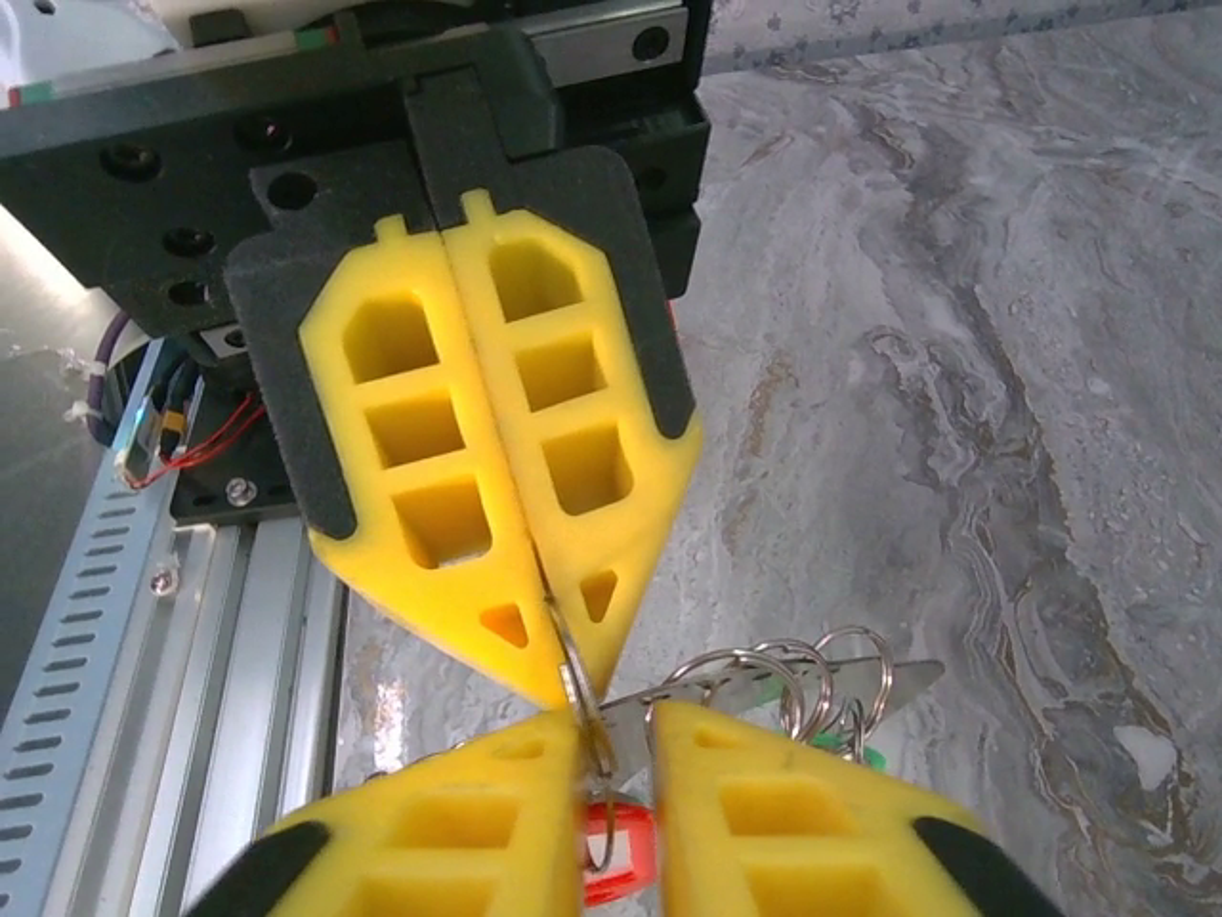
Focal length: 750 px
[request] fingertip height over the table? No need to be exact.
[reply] approximately 19 cm
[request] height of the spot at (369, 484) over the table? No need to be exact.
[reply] approximately 21 cm
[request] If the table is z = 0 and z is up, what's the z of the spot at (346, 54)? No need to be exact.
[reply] approximately 24 cm
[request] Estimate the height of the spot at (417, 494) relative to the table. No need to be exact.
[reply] approximately 21 cm
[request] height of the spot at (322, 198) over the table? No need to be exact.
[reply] approximately 23 cm
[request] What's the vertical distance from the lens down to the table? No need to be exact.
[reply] approximately 28 cm
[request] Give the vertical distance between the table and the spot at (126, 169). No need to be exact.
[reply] approximately 23 cm
